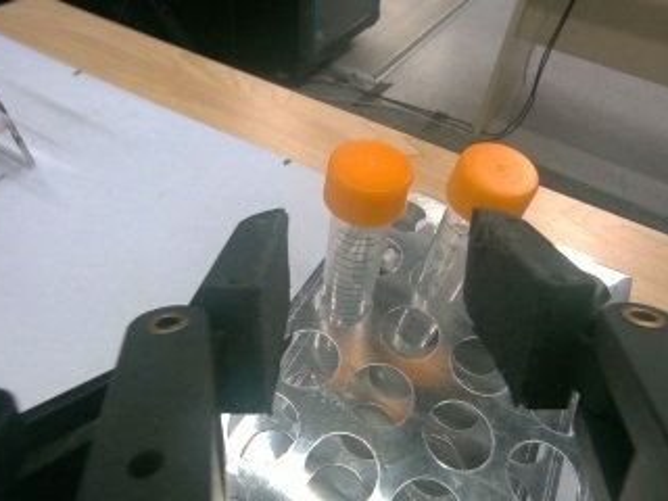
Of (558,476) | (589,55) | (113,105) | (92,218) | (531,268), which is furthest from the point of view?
(589,55)

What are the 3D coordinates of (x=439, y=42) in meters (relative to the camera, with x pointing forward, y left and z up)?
(1.977, -0.465, 0.914)

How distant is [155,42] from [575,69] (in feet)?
6.324

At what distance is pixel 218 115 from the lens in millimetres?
372

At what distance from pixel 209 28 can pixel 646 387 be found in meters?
1.507

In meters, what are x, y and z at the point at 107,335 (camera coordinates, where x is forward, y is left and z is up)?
(0.217, 0.107, -0.040)

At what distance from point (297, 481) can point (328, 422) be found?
0.017 metres

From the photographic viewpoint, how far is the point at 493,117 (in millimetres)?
1555

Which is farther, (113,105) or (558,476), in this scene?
(113,105)

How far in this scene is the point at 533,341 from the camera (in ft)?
0.244

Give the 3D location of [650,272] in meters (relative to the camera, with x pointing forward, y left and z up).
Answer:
(0.287, -0.205, -0.014)

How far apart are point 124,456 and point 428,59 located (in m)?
2.036

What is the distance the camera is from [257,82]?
408 millimetres

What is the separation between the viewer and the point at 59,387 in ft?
0.657

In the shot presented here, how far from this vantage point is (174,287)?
0.237 metres

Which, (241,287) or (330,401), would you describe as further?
(330,401)

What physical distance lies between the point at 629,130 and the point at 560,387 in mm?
1880

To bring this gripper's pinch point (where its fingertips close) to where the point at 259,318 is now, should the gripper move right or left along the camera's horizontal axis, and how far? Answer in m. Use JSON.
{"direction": "left", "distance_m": 0.024}

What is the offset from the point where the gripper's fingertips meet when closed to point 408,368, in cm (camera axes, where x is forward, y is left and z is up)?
(2.2, -1.0, -2.8)

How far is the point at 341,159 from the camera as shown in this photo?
11.0cm

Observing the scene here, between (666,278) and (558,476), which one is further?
(666,278)

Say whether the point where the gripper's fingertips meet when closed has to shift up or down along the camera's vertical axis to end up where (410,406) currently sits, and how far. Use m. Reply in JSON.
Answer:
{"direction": "down", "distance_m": 0.037}

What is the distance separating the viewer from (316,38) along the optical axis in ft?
5.014

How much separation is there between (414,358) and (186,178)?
210mm

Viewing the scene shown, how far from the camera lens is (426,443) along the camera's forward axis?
120 mm

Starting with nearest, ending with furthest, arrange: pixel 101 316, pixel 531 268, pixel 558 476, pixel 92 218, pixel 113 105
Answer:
1. pixel 531 268
2. pixel 558 476
3. pixel 101 316
4. pixel 92 218
5. pixel 113 105

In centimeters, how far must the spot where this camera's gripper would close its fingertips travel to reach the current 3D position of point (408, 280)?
4.5
